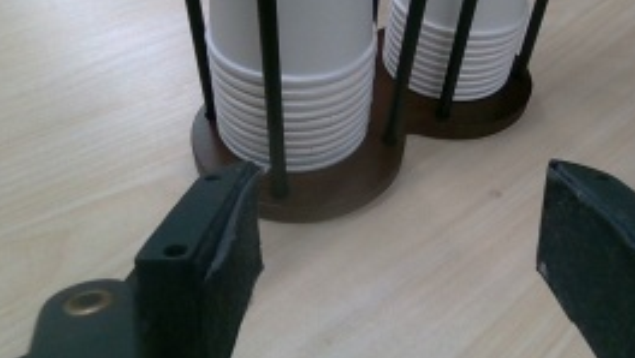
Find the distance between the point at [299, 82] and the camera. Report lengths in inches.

8.2 in

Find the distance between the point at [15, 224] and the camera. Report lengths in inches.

9.3 in

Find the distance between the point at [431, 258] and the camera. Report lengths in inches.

8.9 in

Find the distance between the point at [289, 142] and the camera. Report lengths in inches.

9.1 in

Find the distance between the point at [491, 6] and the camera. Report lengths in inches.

9.8 in

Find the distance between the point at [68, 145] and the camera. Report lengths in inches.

10.7 in

